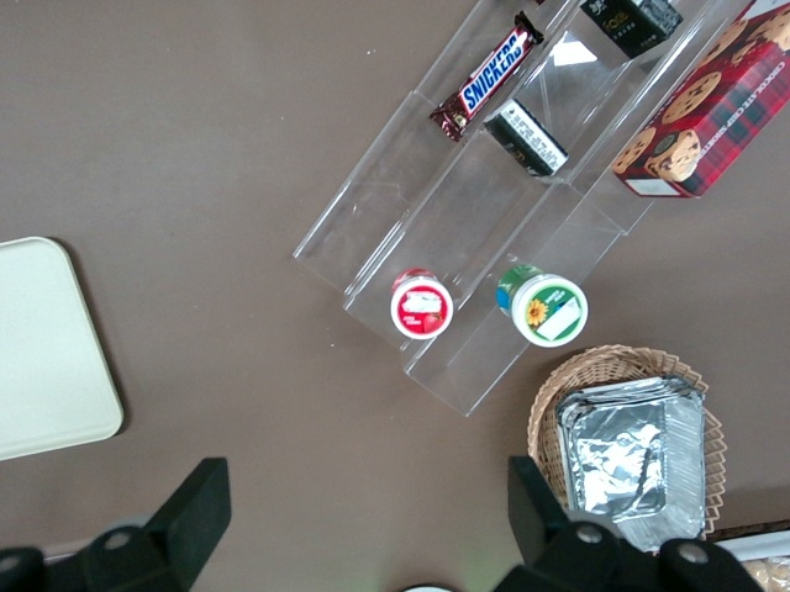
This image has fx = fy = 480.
Q1. Fingertips to the green gum near (542,305), what's the distance?
a. 23.7 centimetres
b. 77.0 centimetres
c. 35.1 centimetres
d. 52.0 centimetres
A1. a. 23.7 centimetres

